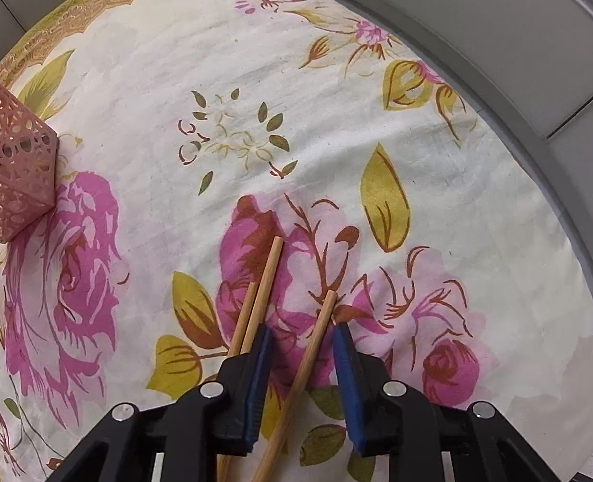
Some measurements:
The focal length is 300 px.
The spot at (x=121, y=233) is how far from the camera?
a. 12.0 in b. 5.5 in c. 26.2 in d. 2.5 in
b
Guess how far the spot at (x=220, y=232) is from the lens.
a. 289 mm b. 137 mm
b
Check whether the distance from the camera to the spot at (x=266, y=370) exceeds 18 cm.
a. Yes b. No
b
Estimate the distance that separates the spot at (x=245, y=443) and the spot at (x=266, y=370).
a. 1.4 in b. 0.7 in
a
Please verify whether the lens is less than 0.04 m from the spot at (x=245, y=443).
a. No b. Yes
a
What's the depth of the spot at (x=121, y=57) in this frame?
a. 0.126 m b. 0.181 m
b
